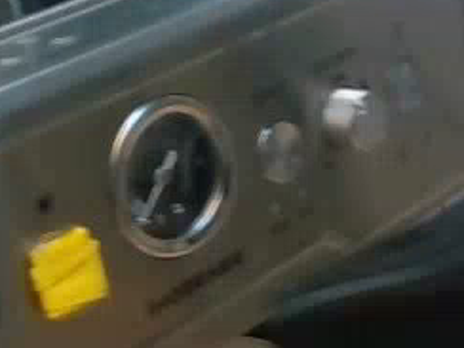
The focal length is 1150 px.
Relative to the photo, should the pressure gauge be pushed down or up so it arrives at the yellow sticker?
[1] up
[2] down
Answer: 2
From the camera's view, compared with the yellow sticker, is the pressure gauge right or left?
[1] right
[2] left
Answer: 1
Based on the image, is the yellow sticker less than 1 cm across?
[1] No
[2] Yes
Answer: 1
